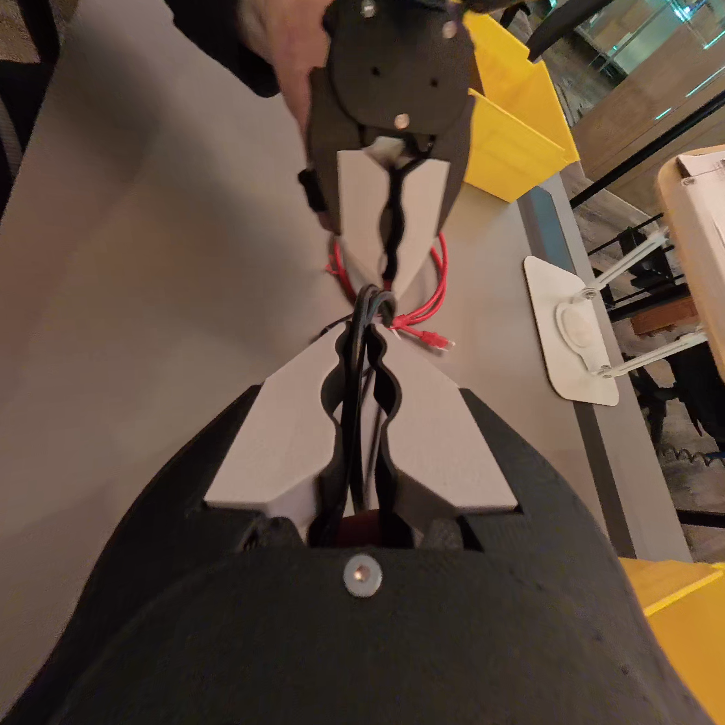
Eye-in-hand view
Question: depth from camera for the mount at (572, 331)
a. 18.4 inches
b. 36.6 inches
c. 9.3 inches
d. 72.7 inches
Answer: a

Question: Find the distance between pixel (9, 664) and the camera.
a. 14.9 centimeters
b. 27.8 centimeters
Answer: a

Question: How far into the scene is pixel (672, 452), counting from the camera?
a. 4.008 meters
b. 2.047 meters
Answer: b

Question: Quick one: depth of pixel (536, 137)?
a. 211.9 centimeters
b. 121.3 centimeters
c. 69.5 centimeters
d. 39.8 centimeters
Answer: d

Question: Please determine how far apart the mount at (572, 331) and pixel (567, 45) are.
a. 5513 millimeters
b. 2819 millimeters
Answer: a

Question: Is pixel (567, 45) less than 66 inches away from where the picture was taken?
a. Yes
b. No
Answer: b

